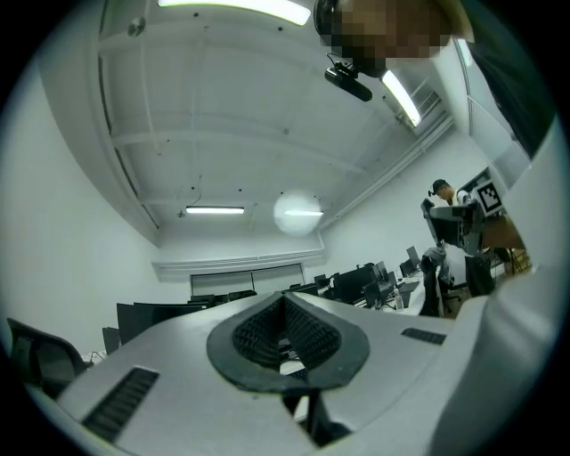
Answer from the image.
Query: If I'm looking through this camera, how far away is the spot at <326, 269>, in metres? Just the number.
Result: 4.99
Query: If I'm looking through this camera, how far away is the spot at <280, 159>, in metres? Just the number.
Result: 2.63
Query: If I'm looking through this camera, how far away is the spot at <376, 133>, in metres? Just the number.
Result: 2.27
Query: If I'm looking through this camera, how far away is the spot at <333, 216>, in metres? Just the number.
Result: 4.35
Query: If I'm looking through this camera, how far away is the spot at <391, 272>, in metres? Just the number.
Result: 1.66
